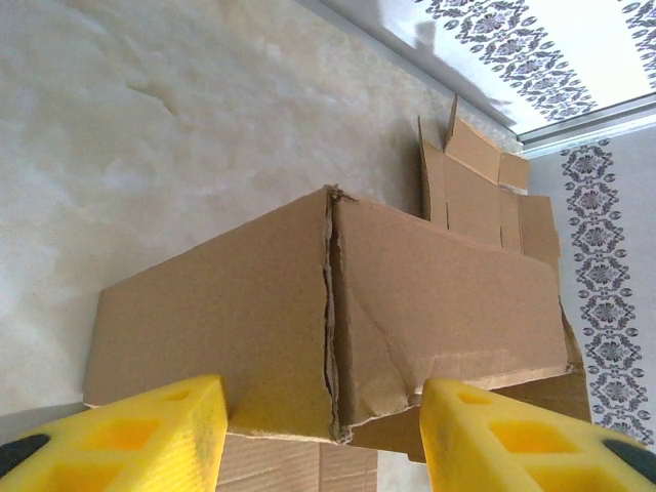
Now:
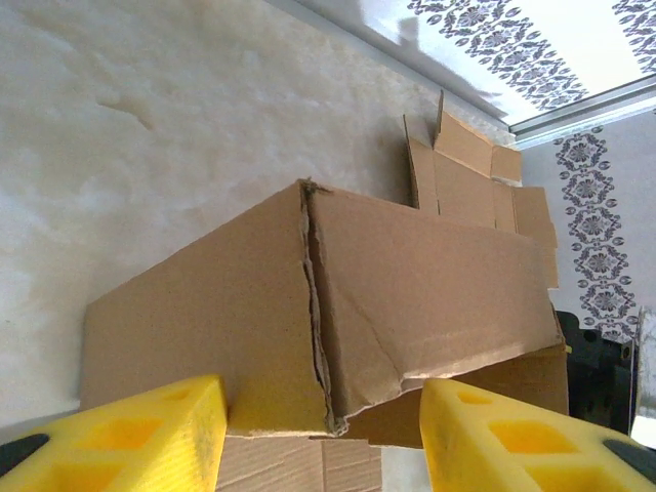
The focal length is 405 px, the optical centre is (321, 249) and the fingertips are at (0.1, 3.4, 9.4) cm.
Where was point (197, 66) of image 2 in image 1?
[222, 56]
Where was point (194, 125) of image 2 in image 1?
[216, 113]
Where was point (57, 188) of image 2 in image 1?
[85, 166]
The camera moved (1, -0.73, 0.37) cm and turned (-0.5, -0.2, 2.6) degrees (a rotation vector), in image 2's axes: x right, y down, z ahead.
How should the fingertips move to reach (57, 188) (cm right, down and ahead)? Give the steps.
Same point in image 1: (85, 166)
Lens distortion: small
Without the rotation = (85, 166) rotated by (0.5, 0.2, -2.6) degrees = (83, 173)
Parallax in x = 83 - 57 = 26 px
Pixels from centre = 83 - 321 = -238 px
Depth = (focal length * move right - pixels from centre * move ahead) / parallax = (405 * 1 - (-238) * 0.37) / 26 = (405 - (-88.06)) / 26 = 493.06 / 26 = 19.0 cm
Right of the camera = (x - centre x) * depth / focal length = (57 - 321) * 19.0 / 405 = -12.4 cm
Down from the camera = (y - centre y) * depth / focal length = (188 - 249) * 19.0 / 405 = -2.9 cm
From the fingertips = (right, down, depth) - fingertips = (-12.4, -2.9, 19.0) - (0.1, 3.4, 9.4) = (-12.5, -6.3, 9.6) cm
Is that point where the fingertips would close? no
